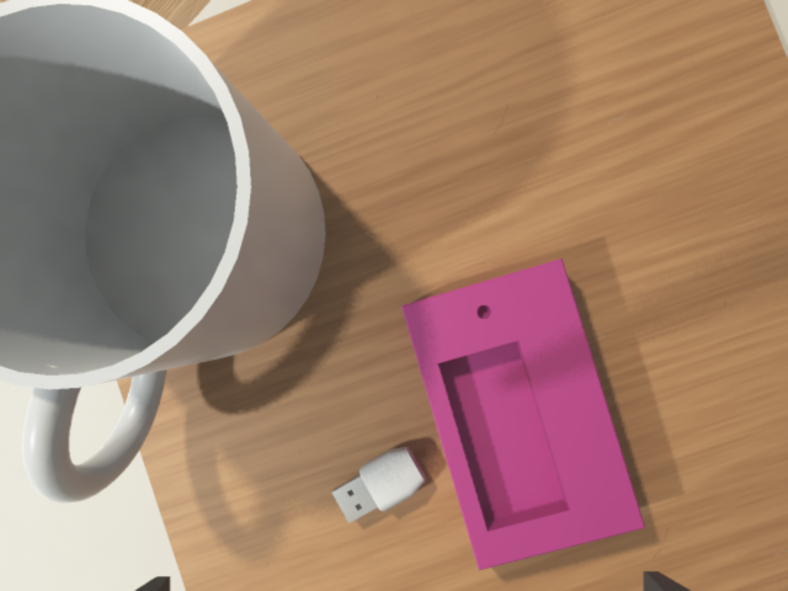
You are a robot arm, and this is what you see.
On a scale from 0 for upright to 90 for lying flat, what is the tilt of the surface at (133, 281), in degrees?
approximately 90 deg
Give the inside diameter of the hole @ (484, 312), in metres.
approximately 0.004 m
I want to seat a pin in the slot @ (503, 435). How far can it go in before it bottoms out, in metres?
approximately 0.009 m
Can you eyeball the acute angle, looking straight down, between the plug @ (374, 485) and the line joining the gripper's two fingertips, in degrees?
approximately 30 deg
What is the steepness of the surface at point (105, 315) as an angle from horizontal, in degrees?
approximately 90 deg
